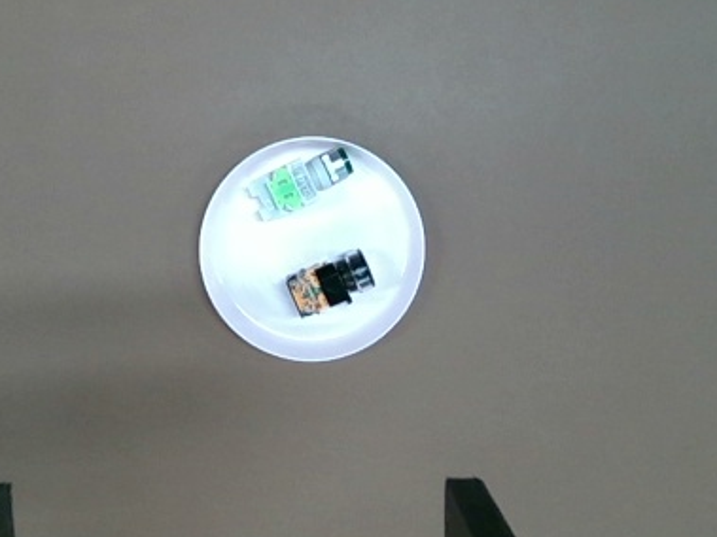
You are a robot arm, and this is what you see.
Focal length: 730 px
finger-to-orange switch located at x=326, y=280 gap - 43 cm
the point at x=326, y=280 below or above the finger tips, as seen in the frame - above
